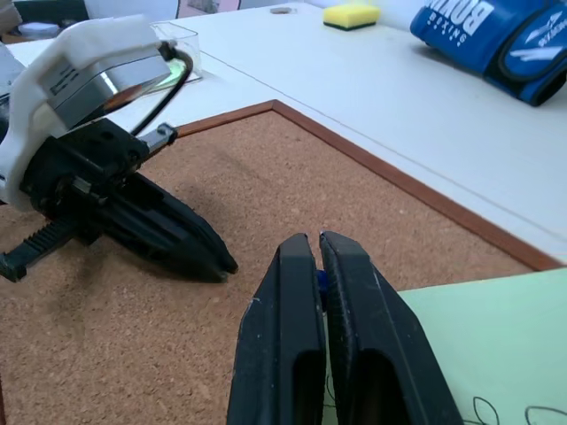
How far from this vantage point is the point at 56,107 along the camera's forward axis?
131 millimetres

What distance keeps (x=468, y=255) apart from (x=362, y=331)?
184 millimetres

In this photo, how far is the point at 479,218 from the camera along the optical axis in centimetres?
23.8

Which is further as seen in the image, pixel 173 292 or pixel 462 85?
pixel 462 85

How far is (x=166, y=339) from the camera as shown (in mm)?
166

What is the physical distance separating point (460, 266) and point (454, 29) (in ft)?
1.415

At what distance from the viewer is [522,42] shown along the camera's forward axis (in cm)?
42.0

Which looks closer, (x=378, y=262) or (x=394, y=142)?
(x=378, y=262)

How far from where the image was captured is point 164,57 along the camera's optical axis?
145 mm

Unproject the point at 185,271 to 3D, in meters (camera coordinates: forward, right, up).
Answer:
(0.188, -0.050, -0.032)

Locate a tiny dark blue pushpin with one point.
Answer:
[322,281]

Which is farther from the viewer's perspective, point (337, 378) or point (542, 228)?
point (542, 228)

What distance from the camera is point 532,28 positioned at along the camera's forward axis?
412mm

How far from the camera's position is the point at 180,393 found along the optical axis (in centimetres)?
14.7

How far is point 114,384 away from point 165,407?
0.026 m

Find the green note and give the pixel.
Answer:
(496, 345)

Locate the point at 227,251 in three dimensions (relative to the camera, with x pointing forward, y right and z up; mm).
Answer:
(197, -29, -22)

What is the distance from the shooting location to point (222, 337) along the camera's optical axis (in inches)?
6.59

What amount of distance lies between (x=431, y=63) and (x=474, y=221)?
0.377 meters
